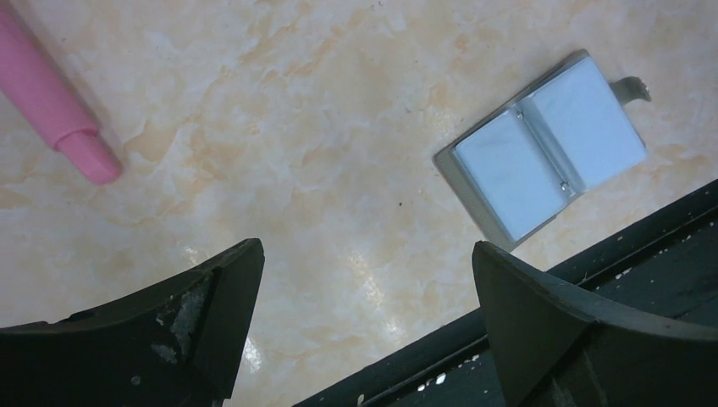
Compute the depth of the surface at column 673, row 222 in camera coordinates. Approx. 33.3 cm.
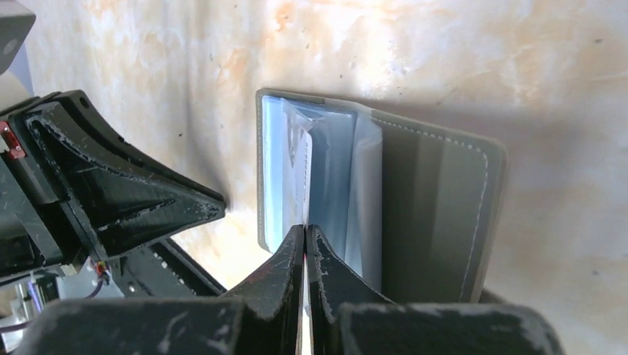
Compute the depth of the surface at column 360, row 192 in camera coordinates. Approx. 13.9 cm.
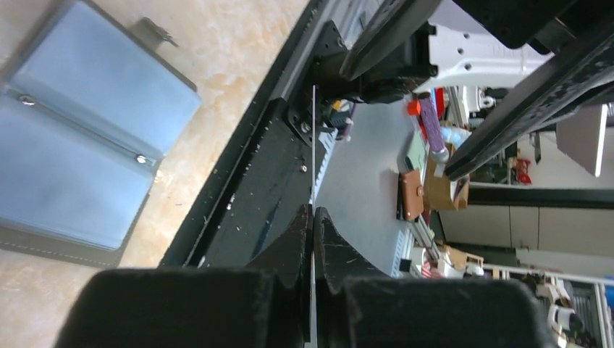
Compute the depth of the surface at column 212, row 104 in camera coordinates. Approx. 29.5 cm.
